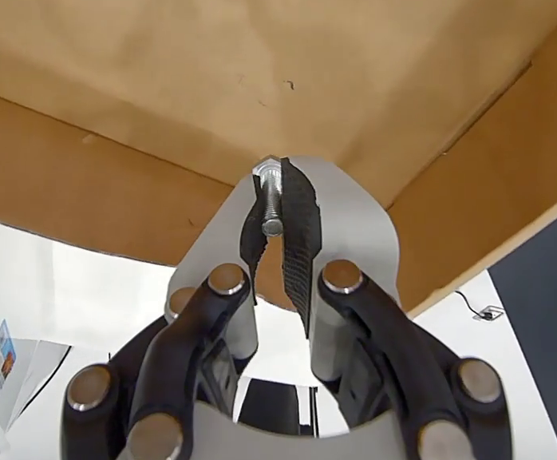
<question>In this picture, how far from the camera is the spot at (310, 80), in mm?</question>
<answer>The spot at (310, 80) sits about 161 millimeters away.</answer>
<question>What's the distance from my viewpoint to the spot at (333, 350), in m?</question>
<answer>The spot at (333, 350) sits about 0.092 meters away.</answer>
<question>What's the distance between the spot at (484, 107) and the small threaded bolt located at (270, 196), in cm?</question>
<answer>Somewhere around 11.5 centimeters.</answer>
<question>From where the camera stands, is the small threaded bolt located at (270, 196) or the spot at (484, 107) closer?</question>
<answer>It looks like the small threaded bolt located at (270, 196) is nearer.</answer>
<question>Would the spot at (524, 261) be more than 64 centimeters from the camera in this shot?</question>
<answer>yes</answer>
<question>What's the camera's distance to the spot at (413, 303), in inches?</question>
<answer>Around 6.8 inches.</answer>
